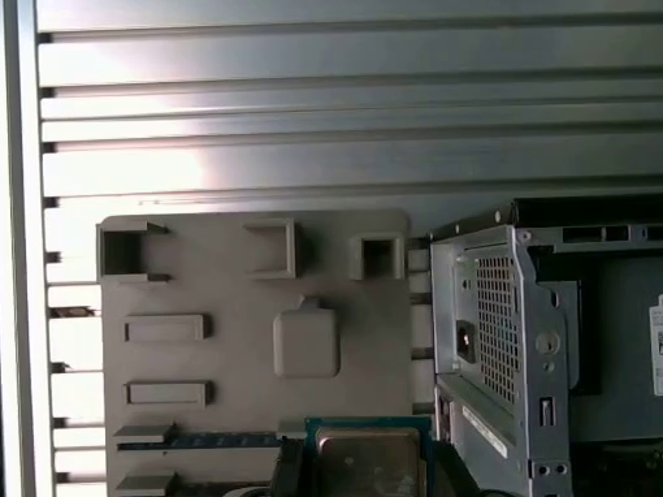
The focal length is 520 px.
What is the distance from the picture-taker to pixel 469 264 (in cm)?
32.0

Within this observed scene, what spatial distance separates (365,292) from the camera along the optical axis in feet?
1.199

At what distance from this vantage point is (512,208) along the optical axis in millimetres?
202

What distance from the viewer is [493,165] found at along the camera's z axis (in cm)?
37.5

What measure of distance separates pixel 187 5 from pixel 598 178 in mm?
325

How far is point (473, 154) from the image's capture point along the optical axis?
0.376 metres

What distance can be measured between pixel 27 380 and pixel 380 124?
0.316m

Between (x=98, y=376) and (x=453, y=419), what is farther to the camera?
(x=98, y=376)

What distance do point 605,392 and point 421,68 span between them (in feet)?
0.847

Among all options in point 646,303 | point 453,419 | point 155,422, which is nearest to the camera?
point 646,303

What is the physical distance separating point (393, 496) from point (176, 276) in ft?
0.843

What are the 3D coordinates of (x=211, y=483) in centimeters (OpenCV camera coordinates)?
(-8.5, 16.6, 35.8)

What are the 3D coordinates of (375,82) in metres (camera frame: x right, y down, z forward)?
(0.032, -0.120, 0.377)

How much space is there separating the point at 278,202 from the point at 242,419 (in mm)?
157

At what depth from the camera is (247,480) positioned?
358mm

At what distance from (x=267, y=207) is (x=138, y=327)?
12.2 centimetres

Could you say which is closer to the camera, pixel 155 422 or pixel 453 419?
pixel 453 419

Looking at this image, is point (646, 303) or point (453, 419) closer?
point (646, 303)

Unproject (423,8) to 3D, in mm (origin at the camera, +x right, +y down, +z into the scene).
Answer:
(67, -175, 379)

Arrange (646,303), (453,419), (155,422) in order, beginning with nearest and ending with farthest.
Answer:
(646,303), (453,419), (155,422)

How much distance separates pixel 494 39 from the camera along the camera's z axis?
1.243 ft

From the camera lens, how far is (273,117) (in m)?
0.376

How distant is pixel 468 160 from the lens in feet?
1.232
